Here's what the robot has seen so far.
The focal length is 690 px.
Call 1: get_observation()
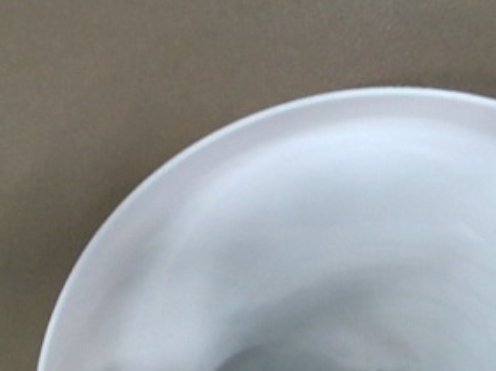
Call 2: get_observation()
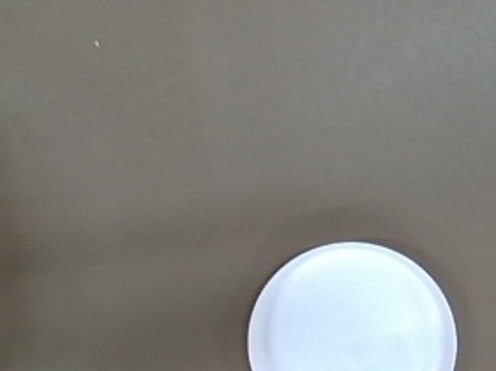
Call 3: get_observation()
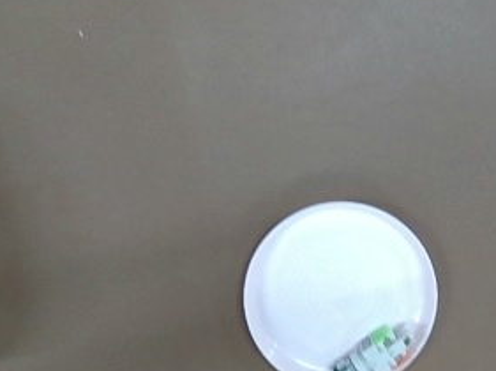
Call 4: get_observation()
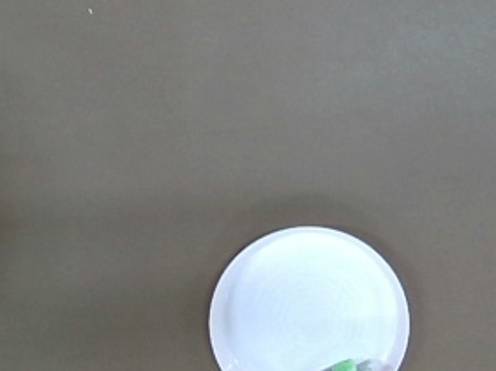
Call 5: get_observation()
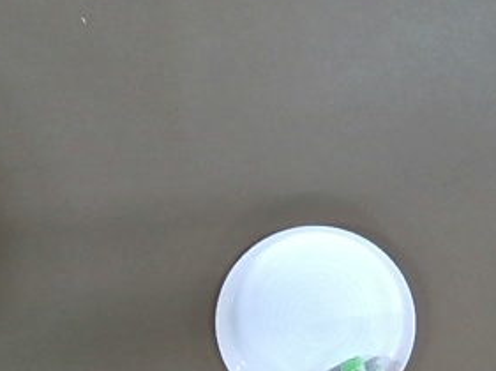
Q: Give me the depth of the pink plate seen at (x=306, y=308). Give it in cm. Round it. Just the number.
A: 64
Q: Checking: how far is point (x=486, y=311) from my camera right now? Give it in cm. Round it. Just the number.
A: 62
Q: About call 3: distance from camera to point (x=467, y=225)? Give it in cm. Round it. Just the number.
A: 64
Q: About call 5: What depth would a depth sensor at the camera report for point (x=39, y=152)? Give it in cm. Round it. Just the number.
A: 65
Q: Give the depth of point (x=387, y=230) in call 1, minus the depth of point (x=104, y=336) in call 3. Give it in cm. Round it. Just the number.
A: -51
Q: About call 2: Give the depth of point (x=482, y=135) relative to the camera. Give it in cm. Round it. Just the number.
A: 58
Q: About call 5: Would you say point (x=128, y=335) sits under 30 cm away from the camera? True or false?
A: False
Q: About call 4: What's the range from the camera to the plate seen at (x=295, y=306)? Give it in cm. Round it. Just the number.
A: 64
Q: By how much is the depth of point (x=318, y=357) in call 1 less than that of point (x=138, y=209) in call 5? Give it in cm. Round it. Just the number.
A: 47
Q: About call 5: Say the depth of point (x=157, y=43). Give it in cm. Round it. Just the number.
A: 63
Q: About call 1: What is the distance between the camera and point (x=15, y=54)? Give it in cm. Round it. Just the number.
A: 19
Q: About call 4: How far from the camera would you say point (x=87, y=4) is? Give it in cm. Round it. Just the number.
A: 63
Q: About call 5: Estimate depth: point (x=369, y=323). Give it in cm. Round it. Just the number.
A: 63
